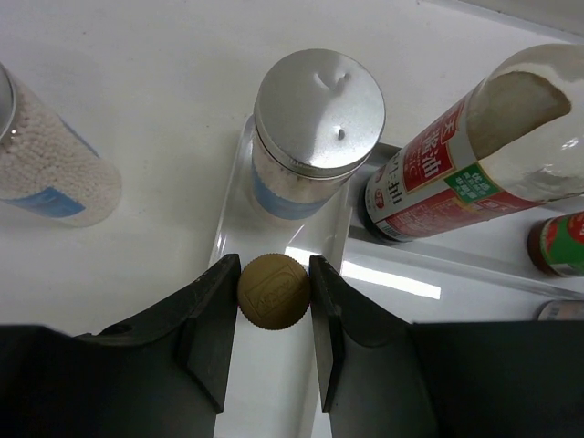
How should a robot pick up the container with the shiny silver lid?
Grip it firmly around its sides and keep it upright so that it doesn't tip or spill.
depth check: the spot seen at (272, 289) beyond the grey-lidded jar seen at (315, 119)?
No
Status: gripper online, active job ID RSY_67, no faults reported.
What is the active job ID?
RSY_67
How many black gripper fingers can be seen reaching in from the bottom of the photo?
Two
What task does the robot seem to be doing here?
Picking up or placing containers
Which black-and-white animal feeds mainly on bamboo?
The giant panda
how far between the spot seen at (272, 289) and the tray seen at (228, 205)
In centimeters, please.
Roughly 17.3 cm in a straight line.
